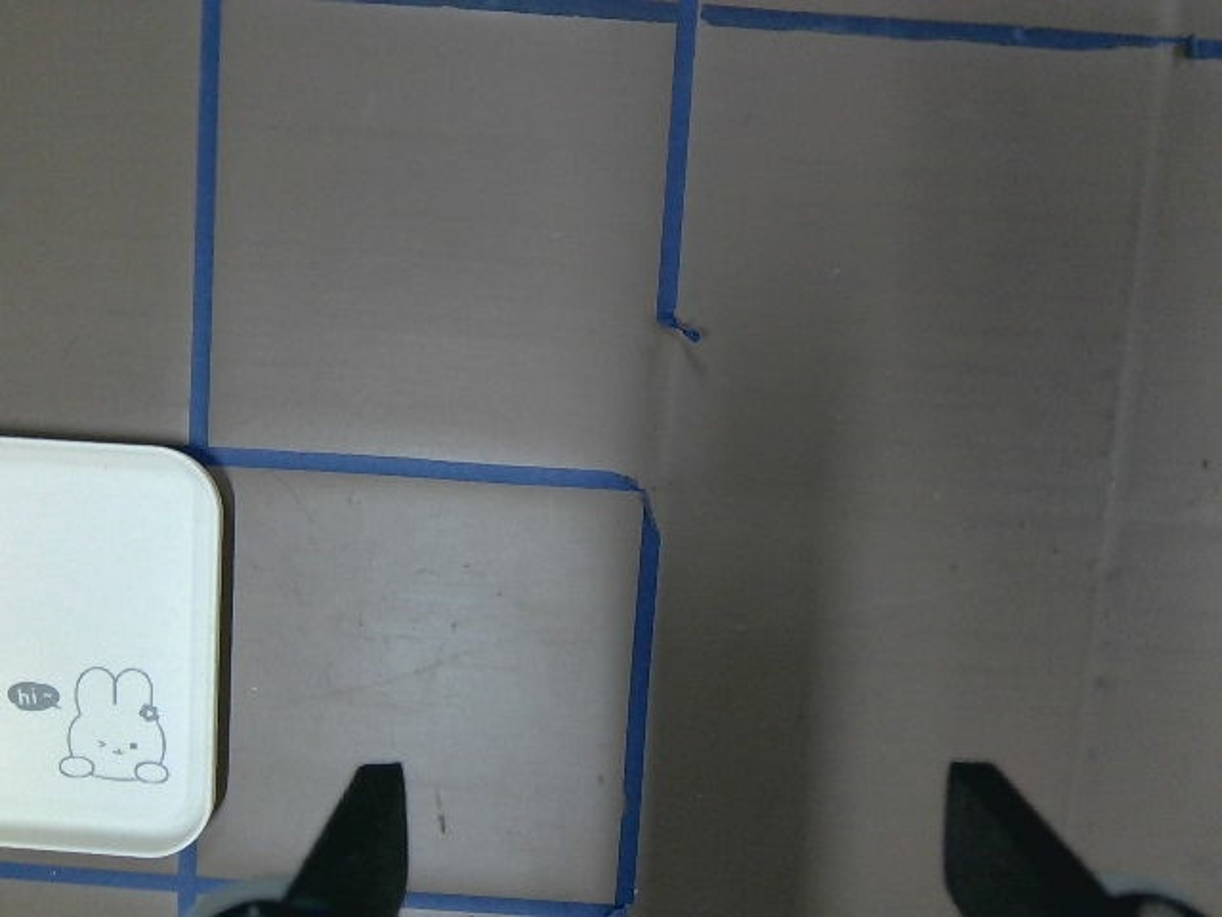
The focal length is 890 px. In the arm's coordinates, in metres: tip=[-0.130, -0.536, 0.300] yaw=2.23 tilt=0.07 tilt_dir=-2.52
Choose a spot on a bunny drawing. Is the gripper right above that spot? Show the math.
Bunny drawing: at (117, 740)
Going straight down, the gripper lands at: (643, 543)
Gap right in the picture ~ -0.289 m
Gap up in the picture ~ -0.101 m
Picture right, in the arm's axes = (cos(yaw), sin(yaw)) = (cos(2.23), sin(2.23)) = (-0.612, 0.790)
Picture up, in the arm's axes = (-sin(yaw), cos(yaw)) = (-0.790, -0.612)
Move = gap right * picture right + gap up * picture up = -0.289 * (-0.612, 0.790) + (-0.101) * (-0.790, -0.612) = (0.257, -0.166) m
Goal = tip + move = (-0.130, -0.536) + (0.257, -0.166) = (0.127, -0.702) m
Distance to move = sqrt(0.257**2 + (-0.166)**2) = 0.306 m
Lined up (within 0.02 m)? 0.306 >= 0.02, so no
